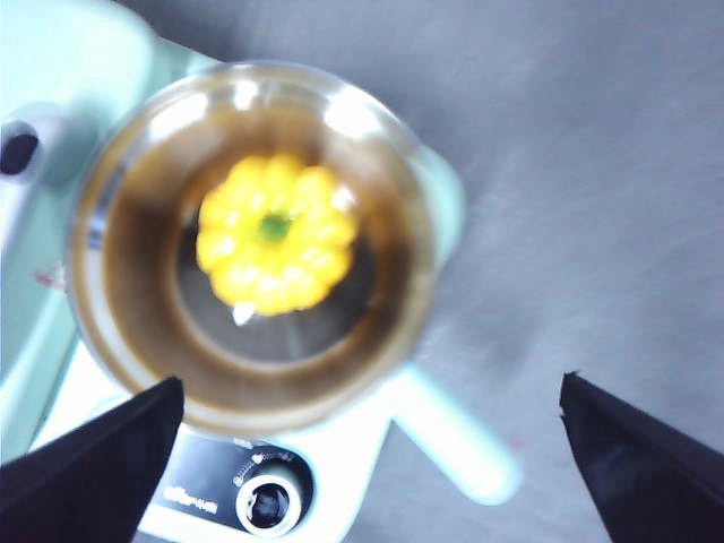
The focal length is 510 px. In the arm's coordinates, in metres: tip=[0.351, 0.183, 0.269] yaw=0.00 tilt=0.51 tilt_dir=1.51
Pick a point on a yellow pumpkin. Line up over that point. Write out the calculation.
Yellow pumpkin: pixel (275, 231)
Where the gripper would land: (363, 370)
Error right in the image ≈ -0.043 m
Error up in the image ≈ 0.065 m
Image right, in the arm's axes = (cos(yaw), sin(yaw)) = (cos(0.00), sin(0.00)) = (1.000, 0.000)
Image up, in the arm's axes = (-sin(yaw), cos(yaw)) = (0.000, 1.000)
Move = error right * image right + error up * image up = -0.043 * (1.000, 0.000) + 0.065 * (0.000, 1.000) = (-0.043, 0.065) m
Target = tip + move = (0.351, 0.183) + (-0.043, 0.065) = (0.308, 0.248) m
Length of the move = sqrt((-0.043)^2 + 0.065^2) = 0.078 m
Lined up before moving (within 0.02 m)? 0.078 >= 0.02, so no
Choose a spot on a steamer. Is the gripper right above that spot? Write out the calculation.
Steamer: pixel (395, 327)
Where the gripper would land: (363, 370)
Error right in the image ≈ 0.014 m
Error up in the image ≈ 0.019 m
Image right, in the arm's axes = (cos(yaw), sin(yaw)) = (cos(0.00), sin(0.00)) = (1.000, 0.000)
Image up, in the arm's axes = (-sin(yaw), cos(yaw)) = (0.000, 1.000)
Move = error right * image right + error up * image up = 0.014 * (1.000, 0.000) + 0.019 * (0.000, 1.000) = (0.014, 0.019) m
Target = tip + move = (0.351, 0.183) + (0.014, 0.019) = (0.365, 0.202) m
Length of the move = sqrt(0.014^2 + 0.019^2) = 0.024 m
Lined up (within 0.02 m)? 0.024 >= 0.02, so no
